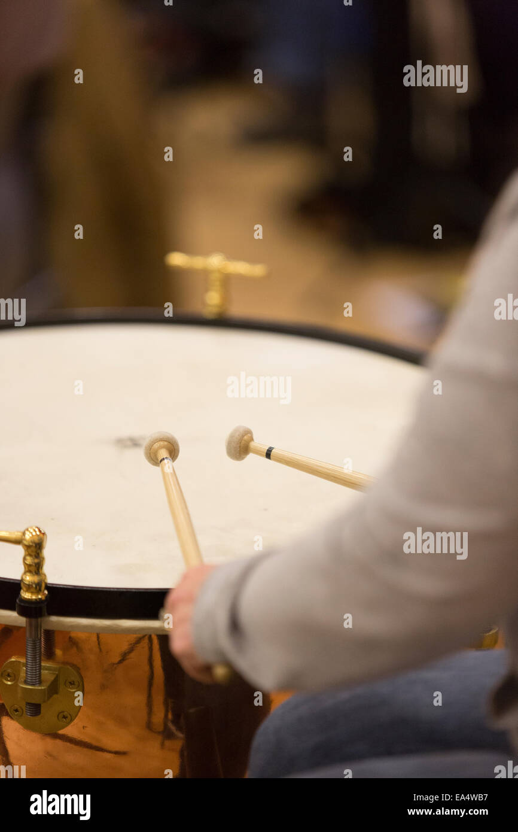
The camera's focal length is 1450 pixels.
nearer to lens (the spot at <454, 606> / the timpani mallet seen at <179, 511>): spot at <454, 606>
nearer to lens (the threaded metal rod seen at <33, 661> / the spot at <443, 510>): spot at <443, 510>
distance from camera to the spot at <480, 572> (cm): 108.6
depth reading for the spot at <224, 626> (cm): 115.5
